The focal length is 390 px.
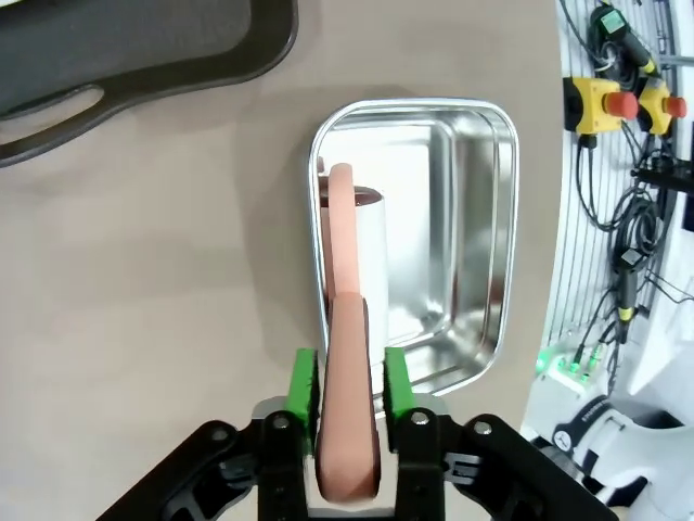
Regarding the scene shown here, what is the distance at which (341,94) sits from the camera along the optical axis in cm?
21.9

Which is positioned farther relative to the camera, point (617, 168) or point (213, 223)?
point (617, 168)

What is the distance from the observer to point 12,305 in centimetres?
18.0

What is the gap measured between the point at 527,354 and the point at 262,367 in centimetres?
26.9

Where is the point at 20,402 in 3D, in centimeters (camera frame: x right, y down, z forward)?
(-23.1, 9.6, 19.7)

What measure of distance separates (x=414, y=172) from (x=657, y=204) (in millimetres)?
721

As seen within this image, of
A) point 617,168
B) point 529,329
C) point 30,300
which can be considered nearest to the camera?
point 30,300

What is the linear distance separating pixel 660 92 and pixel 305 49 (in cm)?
66.5

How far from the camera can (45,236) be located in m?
0.179

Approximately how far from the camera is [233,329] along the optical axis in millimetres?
243

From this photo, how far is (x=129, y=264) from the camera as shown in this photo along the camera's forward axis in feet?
0.673

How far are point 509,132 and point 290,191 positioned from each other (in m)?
0.132

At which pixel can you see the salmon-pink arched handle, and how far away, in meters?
[345,272], 0.187 meters

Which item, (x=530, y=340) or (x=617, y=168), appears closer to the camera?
(x=530, y=340)

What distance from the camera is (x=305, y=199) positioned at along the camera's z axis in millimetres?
232

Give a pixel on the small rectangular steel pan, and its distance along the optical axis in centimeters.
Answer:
(477, 217), 25.5 centimeters

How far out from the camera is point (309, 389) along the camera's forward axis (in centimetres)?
11.9

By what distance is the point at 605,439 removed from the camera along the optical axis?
478 mm

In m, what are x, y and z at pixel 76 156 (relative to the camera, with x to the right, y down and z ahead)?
(-0.147, -0.060, 0.174)
